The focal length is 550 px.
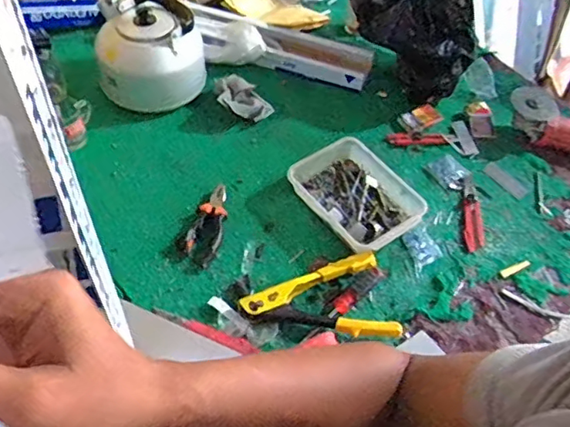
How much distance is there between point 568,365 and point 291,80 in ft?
3.48

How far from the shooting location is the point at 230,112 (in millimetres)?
1154

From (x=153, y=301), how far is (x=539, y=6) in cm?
175.7

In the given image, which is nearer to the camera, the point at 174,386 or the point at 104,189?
the point at 174,386

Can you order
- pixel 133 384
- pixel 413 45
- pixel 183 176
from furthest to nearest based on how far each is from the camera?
pixel 413 45, pixel 183 176, pixel 133 384

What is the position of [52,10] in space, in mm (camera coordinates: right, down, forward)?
(-533, -465, 1265)

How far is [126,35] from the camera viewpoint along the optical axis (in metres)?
1.08

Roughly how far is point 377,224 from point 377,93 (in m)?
0.40

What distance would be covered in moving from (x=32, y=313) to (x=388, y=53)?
110.1cm

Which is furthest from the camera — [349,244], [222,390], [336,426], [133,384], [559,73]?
[559,73]

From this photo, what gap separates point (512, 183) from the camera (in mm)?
1129

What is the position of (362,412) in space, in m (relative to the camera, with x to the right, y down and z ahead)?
(0.055, 0.142, 0.395)

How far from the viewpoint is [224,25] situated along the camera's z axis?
1.30 metres

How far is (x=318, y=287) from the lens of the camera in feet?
3.05

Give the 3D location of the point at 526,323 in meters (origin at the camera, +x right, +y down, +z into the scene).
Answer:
(0.404, 0.184, 0.929)

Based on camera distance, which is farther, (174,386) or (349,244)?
(349,244)

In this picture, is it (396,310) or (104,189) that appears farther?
(104,189)

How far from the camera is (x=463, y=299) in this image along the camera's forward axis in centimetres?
94.4

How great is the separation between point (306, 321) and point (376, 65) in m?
0.65

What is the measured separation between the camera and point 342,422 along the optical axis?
0.39 metres

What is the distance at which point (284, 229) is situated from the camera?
101.4 centimetres

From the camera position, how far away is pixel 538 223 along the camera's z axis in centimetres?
106.9

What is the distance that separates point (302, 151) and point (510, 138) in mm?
457
